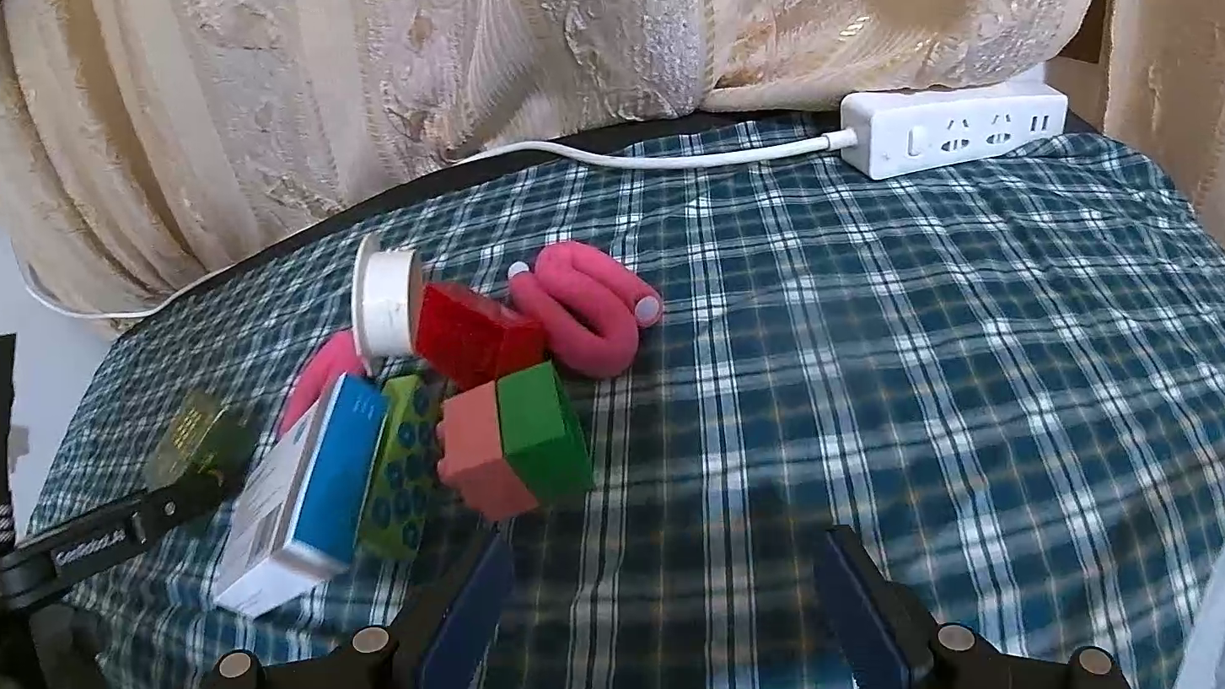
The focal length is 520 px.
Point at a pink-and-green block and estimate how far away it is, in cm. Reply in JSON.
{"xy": [517, 448], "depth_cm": 14.4}
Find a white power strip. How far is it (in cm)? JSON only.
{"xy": [955, 132], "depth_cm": 24.2}
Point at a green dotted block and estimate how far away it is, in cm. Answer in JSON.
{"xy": [403, 468], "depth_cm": 16.0}
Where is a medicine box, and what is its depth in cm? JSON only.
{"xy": [304, 493], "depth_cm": 11.3}
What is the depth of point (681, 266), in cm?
23.1
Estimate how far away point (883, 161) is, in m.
0.246
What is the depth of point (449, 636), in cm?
7.5
